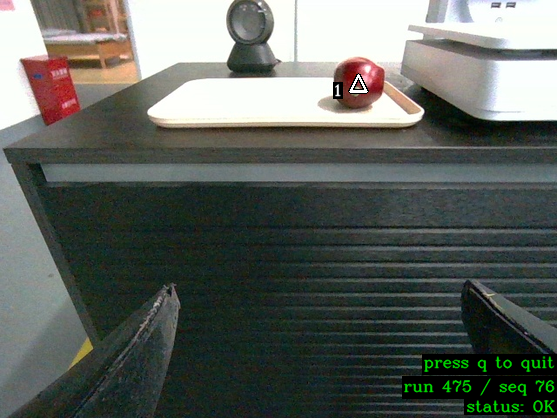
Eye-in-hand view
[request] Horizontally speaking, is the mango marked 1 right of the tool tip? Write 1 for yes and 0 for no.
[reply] 1
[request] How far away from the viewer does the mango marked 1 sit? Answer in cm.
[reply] 40.2 centimeters.
